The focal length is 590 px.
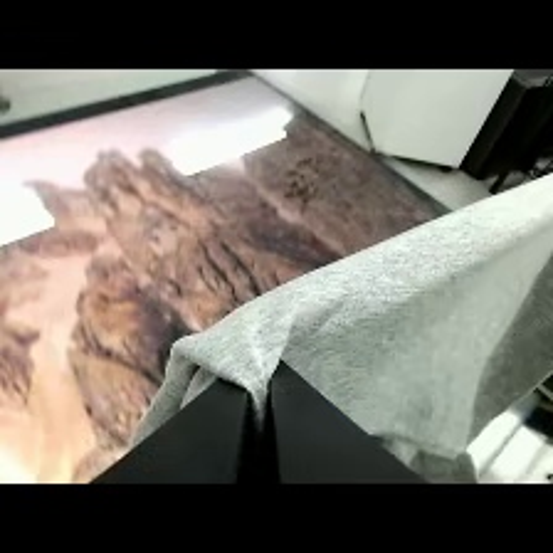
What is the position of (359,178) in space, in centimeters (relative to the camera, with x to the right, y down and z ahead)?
(20.1, -21.3, 117.8)

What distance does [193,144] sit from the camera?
1113 mm

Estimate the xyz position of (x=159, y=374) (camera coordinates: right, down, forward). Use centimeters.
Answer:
(-12.6, 11.3, 75.8)

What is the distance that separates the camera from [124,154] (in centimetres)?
104.4

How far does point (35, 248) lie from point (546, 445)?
780 millimetres

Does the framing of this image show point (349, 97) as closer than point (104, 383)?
No

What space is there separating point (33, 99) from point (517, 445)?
98.8 cm

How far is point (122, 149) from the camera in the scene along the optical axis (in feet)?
3.452

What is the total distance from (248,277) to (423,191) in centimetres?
48.8

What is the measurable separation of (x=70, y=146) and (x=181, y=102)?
28.0 cm

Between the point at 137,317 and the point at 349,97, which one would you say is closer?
the point at 137,317

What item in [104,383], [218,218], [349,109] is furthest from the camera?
[349,109]

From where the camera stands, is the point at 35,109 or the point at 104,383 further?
the point at 35,109

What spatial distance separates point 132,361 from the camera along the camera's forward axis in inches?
29.96

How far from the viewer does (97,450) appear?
2.190ft

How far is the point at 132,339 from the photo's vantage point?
78.5 cm

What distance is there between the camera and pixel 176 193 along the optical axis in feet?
3.303

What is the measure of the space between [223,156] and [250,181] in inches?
3.12

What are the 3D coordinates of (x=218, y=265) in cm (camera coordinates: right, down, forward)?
(-6.1, -3.2, 92.2)

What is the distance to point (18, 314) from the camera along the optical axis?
78.0 centimetres

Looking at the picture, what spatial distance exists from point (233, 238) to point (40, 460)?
1.546 feet

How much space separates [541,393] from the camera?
2.944ft

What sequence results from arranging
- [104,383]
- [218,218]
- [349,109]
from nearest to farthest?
1. [104,383]
2. [218,218]
3. [349,109]
